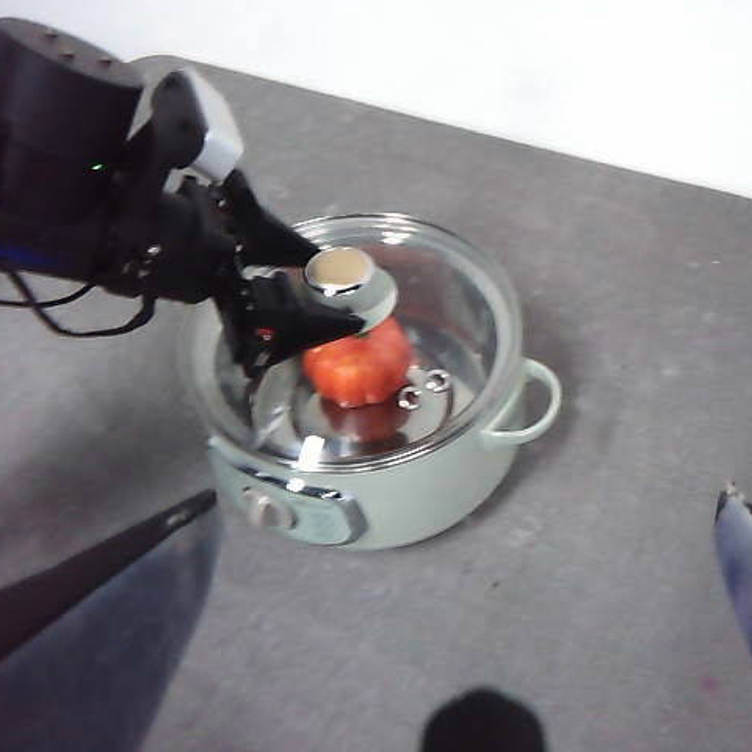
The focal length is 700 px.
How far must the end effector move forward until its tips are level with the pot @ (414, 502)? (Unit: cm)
About 29.7 centimeters.
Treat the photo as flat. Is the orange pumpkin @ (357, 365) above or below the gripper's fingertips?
The orange pumpkin @ (357, 365) appears above the gripper's fingertips in the photo.
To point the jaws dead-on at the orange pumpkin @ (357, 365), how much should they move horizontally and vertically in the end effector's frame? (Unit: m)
Move the gripper 0.085 meters left and 0.115 meters down.
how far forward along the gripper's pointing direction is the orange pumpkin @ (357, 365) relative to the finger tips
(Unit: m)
0.384 meters in the pointing direction.
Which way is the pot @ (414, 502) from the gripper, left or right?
Pretty sure it's left.
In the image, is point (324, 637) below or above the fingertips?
Point (324, 637) appears below the fingertips in the image.
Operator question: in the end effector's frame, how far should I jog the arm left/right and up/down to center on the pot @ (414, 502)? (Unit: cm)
The alignment correction needed for the pot @ (414, 502) in the gripper's own frame is 3.8 centimeters left and 18.1 centimeters down.
